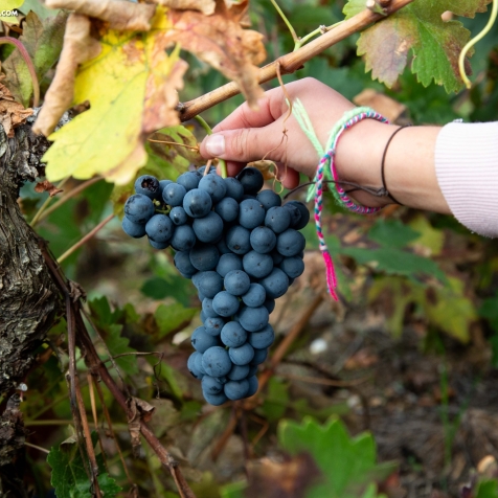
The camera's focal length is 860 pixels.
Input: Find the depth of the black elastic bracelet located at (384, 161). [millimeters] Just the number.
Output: 649
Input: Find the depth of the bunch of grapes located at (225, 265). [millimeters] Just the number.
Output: 621
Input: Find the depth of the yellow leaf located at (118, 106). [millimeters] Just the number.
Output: 554
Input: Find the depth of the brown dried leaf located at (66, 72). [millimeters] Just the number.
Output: 558
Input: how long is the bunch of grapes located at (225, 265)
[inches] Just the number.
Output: 6.7
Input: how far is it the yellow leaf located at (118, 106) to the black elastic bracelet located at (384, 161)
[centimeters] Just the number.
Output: 21.1
